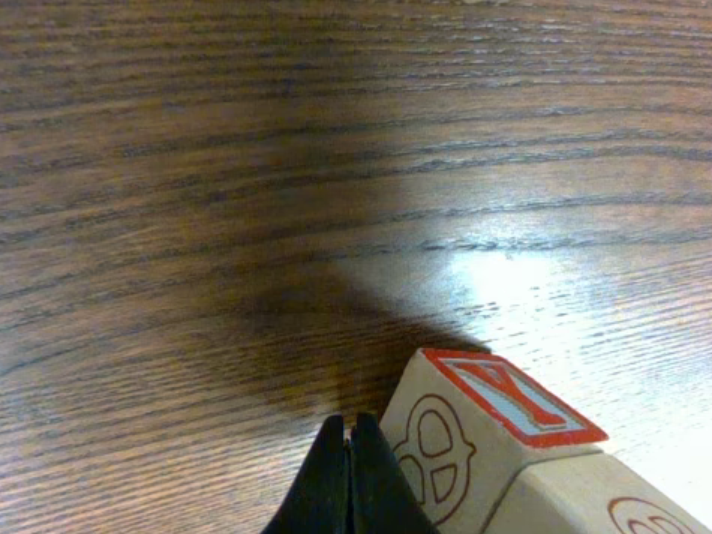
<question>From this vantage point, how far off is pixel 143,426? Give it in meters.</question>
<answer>Close to 0.087 m.</answer>
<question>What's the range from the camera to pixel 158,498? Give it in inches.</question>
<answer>Pixel 158,498 sits about 3.6 in away.</answer>
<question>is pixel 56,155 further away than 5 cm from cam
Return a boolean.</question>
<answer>True</answer>
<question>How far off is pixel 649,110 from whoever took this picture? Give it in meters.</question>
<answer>Roughly 0.108 m from the viewpoint.</answer>
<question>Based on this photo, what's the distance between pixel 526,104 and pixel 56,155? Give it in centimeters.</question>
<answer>It comes to 8.2 cm.</answer>
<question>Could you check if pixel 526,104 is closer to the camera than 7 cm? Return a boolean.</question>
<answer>False</answer>
